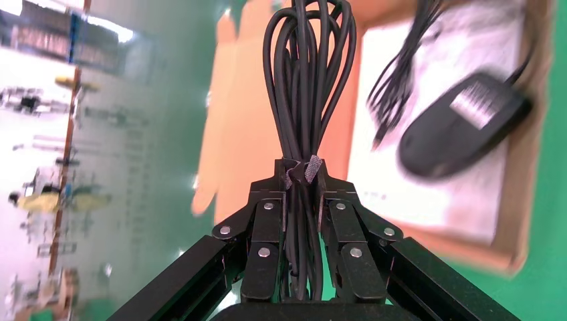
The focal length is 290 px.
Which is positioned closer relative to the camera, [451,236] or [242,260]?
[242,260]

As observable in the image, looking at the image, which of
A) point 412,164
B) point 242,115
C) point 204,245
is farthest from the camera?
point 242,115

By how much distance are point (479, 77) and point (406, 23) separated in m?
0.097

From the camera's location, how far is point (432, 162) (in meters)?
0.256

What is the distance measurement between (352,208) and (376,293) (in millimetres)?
43

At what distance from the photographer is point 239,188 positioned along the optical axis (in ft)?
1.284

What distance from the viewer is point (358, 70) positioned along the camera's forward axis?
1.063 ft

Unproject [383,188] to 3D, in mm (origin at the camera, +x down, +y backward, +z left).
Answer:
(25, -293, -100)

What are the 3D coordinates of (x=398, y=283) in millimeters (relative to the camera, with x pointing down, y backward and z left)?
(42, -100, -40)

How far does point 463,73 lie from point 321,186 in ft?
0.644

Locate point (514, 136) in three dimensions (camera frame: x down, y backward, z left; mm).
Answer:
(-21, -219, -175)

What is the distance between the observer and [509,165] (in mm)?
221

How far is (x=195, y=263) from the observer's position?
0.297 feet

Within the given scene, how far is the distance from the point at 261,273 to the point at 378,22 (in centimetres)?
31.1

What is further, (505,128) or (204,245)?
(505,128)

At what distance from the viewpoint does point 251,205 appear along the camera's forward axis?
4.92 inches

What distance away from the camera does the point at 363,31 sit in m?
0.324

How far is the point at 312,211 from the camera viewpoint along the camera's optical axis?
152mm

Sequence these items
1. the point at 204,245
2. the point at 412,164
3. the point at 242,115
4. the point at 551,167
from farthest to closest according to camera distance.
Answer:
the point at 242,115 > the point at 412,164 > the point at 551,167 > the point at 204,245

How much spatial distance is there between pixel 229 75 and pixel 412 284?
405mm

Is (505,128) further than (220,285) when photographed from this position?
Yes

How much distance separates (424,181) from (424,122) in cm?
5.4

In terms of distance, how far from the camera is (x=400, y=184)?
0.281 m
